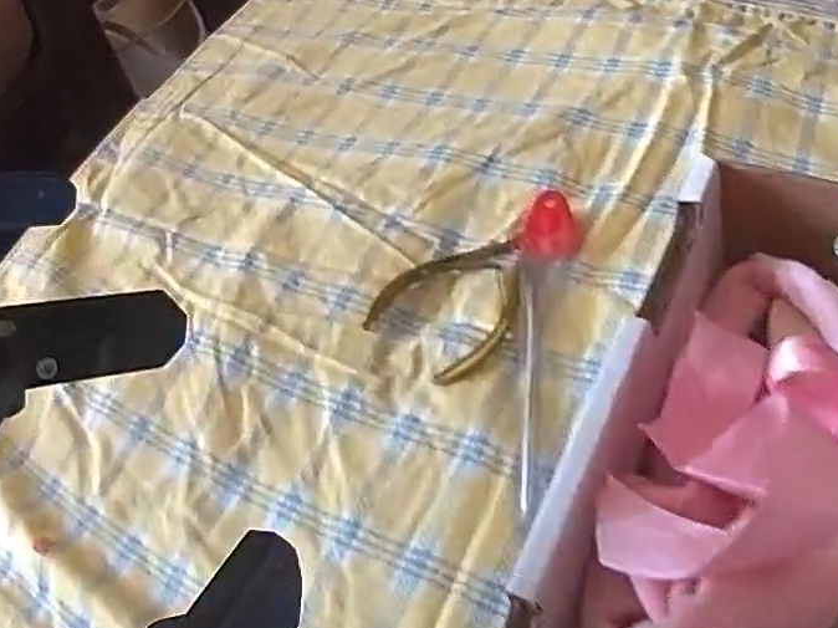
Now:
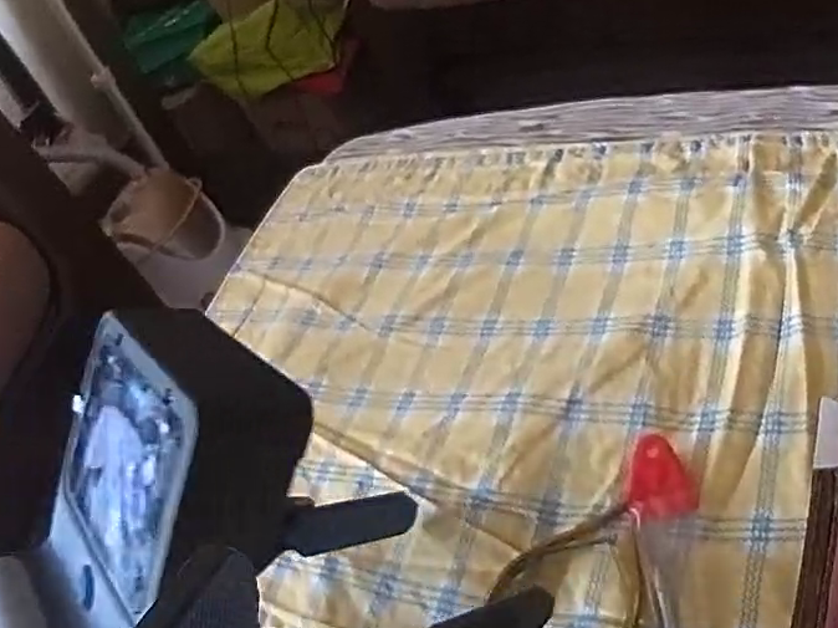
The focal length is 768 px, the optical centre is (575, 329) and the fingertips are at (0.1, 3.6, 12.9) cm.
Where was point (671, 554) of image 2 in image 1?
[547, 286]
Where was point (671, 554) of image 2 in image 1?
[547, 286]
